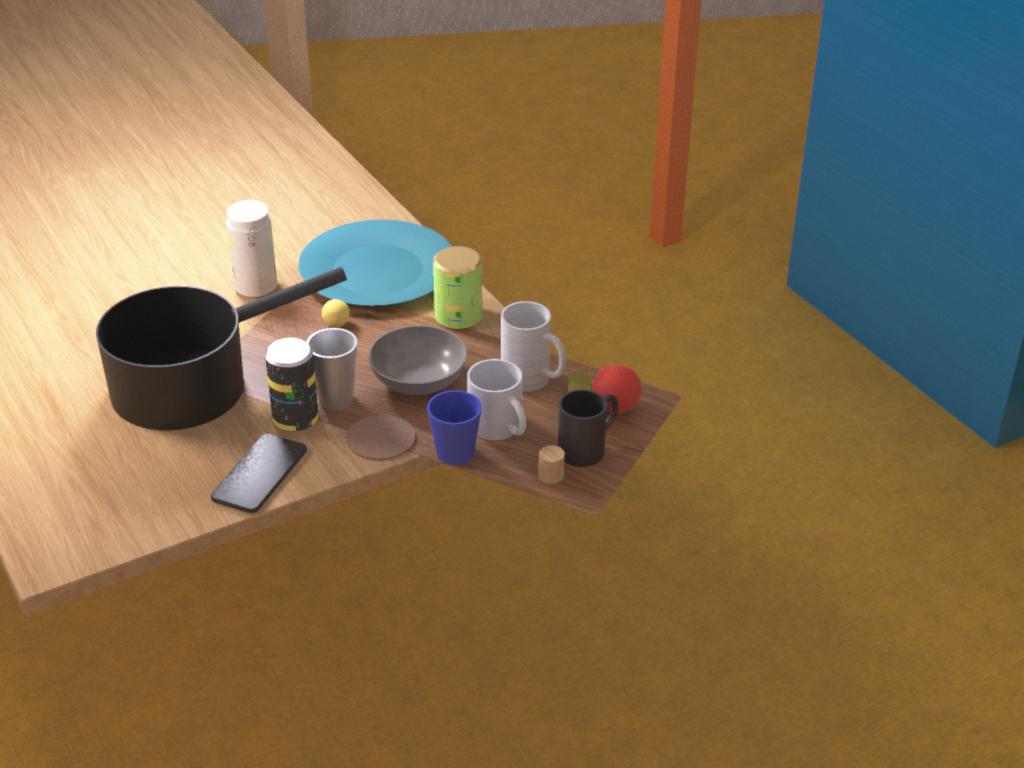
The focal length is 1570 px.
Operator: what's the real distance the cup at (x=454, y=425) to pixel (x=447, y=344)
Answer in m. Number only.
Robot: 0.26
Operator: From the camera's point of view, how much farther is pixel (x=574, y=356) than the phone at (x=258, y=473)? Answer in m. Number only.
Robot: 1.46
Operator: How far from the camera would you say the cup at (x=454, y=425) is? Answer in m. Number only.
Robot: 2.11
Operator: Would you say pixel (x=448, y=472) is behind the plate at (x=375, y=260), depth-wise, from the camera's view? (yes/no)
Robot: Yes.
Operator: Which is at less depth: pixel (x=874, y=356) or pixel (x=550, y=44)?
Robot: pixel (x=874, y=356)
